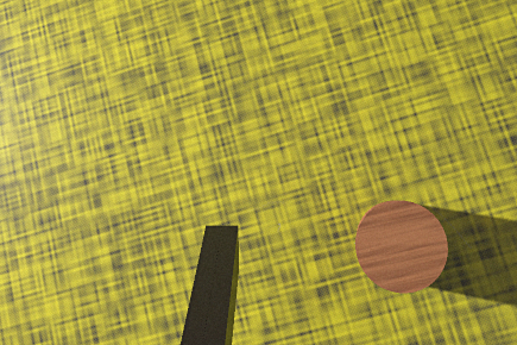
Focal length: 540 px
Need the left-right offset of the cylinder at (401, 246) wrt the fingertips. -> right 4 cm
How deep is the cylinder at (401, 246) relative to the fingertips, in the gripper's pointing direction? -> 2 cm
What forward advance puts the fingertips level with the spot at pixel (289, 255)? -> 4 cm
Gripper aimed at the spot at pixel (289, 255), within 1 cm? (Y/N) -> N
